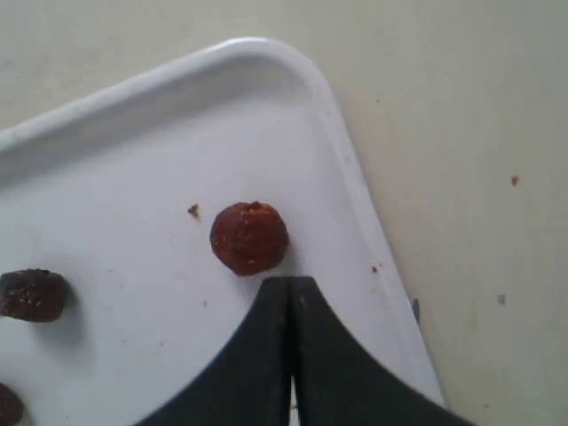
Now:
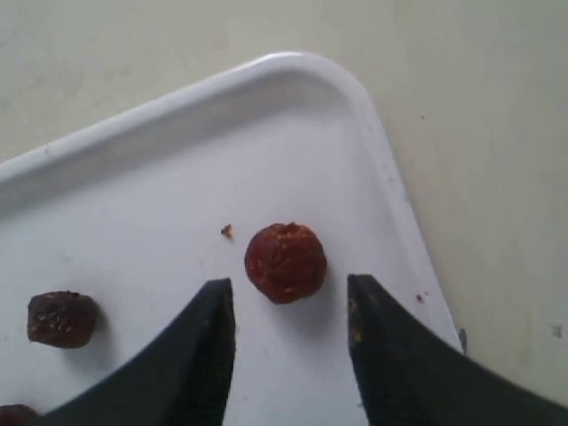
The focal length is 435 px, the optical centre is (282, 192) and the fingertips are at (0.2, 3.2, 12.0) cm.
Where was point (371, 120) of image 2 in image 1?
[328, 104]
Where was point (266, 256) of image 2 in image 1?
[230, 232]
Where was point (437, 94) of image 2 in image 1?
[391, 79]
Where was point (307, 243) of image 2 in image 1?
[269, 220]
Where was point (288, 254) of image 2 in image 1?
[250, 230]
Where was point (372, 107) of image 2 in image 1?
[329, 92]
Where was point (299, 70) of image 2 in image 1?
[259, 55]
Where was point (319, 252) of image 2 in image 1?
[281, 228]
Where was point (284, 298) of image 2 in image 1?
[248, 270]
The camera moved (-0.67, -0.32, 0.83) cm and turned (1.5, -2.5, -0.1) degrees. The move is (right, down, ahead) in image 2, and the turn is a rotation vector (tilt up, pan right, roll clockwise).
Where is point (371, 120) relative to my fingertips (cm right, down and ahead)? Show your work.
In image 1: (328, 104)
Lens distortion: small
Without the rotation = (328, 104) rotated by (-1.5, 2.5, 0.1) degrees = (347, 115)
Parallax in x = 347 − 371 = -24 px
Pixels from centre = 347 − 282 = 65 px
Depth = (focal length × move right − pixels from centre × move ahead) / parallax = (435 × (-0.67) − 65 × 0.83) / (-24) = (-291.45 − 53.95) / (-24) = -345.4 / (-24) = 14.4 cm
Right of the camera = (x − centre x) × depth / focal length = (371 − 282) × 14.4 / 435 = 2.9 cm
Down from the camera = (y − centre y) × depth / focal length = (120 − 192) × 14.4 / 435 = -2.4 cm
Offset = (right, down, depth) − fingertips = (2.9, -2.4, 14.4) − (0.2, 3.2, 12.0) = (2.7, -5.6, 2.4) cm
Would closing now pinch that exact spot? no
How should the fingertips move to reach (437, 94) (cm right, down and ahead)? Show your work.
In image 1: (391, 79)
Lens distortion: small
Without the rotation = (391, 79) rotated by (-1.5, 2.5, 0.1) degrees = (411, 90)
Parallax in x = 411 − 437 = -26 px
Pixels from centre = 411 − 282 = 129 px
Depth = (focal length × move right − pixels from centre × move ahead) / parallax = (435 × (-0.67) − 129 × 0.83) / (-26) = (-291.45 − 107.07) / (-26) = -398.52 / (-26) = 15.3 cm
Right of the camera = (x − centre x) × depth / focal length = (437 − 282) × 15.3 / 435 = 5.5 cm
Down from the camera = (y − centre y) × depth / focal length = (94 − 192) × 15.3 / 435 = -3.4 cm
Offset = (right, down, depth) − fingertips = (5.5, -3.4, 15.3) − (0.2, 3.2, 12.0) = (5.3, -6.6, 3.3) cm
Would closing now pinch that exact spot? no
